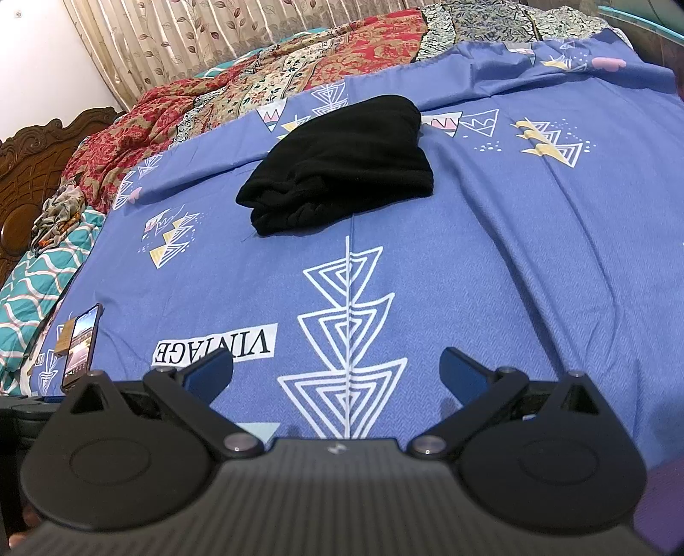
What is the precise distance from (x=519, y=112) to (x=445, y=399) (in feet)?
1.405

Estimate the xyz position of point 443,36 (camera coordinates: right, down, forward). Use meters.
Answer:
(0.268, -0.584, 0.599)

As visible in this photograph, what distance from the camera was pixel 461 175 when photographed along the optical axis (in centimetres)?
29.6

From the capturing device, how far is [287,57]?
2.503ft

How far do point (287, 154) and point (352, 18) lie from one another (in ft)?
3.678

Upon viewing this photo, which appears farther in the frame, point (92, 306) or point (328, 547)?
point (92, 306)

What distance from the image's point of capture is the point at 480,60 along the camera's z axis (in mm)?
441

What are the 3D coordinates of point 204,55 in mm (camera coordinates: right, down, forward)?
(-595, -986, 1117)

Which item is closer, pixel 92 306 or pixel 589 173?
pixel 589 173

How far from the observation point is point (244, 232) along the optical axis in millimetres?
420

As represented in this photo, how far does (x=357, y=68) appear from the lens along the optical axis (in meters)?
0.569

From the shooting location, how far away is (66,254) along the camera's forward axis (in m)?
0.649

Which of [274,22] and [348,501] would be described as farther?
[274,22]

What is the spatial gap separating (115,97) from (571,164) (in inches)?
74.19

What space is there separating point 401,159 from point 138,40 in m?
1.569

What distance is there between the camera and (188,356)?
0.975 feet

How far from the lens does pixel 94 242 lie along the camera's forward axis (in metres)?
0.683

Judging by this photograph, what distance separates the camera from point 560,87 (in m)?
0.402

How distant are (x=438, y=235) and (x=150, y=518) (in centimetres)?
28.3

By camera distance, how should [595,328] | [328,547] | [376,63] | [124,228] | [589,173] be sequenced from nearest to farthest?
[328,547] < [595,328] < [589,173] < [376,63] < [124,228]

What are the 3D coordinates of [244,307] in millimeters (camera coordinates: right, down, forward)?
(-93, 35, 315)

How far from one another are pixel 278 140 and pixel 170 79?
1147mm

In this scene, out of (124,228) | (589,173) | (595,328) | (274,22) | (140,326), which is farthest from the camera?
(274,22)
